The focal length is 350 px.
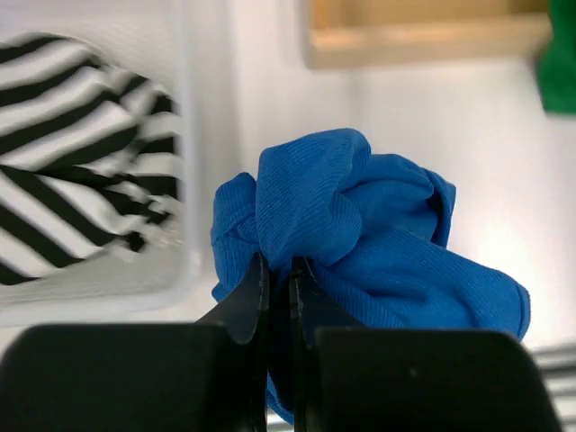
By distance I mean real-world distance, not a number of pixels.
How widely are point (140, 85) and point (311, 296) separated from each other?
30.1 cm

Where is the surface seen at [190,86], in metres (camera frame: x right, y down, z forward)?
(-0.083, -0.111, 0.291)

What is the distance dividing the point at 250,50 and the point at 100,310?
31.2 centimetres

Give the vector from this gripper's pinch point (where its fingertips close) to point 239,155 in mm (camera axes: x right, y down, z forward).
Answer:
(-53, -91, 242)

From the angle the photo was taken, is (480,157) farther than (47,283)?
Yes

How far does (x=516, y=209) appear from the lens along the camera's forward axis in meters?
0.387

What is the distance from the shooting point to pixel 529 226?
386 millimetres

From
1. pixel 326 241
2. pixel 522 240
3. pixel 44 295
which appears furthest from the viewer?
pixel 522 240

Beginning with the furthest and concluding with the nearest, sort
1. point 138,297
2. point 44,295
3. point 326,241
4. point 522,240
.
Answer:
1. point 522,240
2. point 44,295
3. point 138,297
4. point 326,241

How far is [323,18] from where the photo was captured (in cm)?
35.1

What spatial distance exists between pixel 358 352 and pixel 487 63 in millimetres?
458

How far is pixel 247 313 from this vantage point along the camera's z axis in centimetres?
8.5

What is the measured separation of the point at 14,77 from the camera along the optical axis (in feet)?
0.955

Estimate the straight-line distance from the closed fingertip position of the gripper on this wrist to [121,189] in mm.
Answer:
216

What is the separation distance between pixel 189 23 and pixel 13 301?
13.29 inches

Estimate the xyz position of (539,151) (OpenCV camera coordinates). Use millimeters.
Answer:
(282, -76, 392)

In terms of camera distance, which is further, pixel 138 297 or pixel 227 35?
pixel 227 35

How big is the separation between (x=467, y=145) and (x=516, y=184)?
70 mm

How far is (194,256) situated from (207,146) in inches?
6.21

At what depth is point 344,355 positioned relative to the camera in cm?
4.1

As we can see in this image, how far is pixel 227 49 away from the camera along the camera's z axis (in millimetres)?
400

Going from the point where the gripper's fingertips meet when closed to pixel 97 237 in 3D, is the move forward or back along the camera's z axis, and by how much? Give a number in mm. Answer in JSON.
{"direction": "forward", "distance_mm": 151}

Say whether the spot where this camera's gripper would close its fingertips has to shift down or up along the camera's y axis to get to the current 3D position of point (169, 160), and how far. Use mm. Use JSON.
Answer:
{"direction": "up", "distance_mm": 72}

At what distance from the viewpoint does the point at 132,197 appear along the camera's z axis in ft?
1.010

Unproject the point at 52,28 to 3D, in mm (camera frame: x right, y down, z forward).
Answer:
(-265, -214, 389)

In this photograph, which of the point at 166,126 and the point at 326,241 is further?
the point at 166,126

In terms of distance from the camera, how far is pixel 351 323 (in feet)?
0.262
